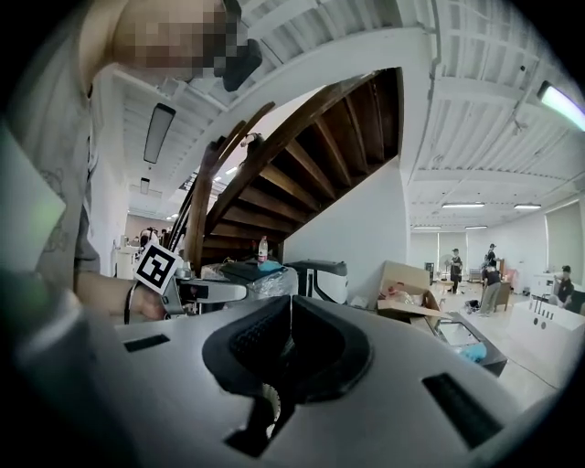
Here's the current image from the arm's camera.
[INFO] the surface at (220,175) camera distance: 1.4 m.
[INFO] sensor-to-surface at (365,223) distance: 1.7 m.
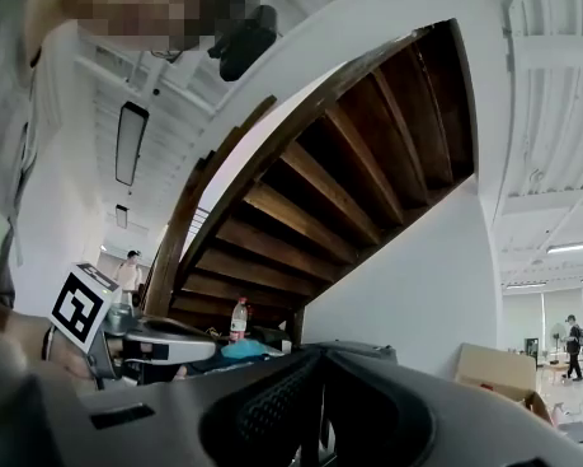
[INFO] the surface at (347,230) camera distance: 1.4 m.
[INFO] sensor-to-surface at (438,260) distance: 1.2 m.
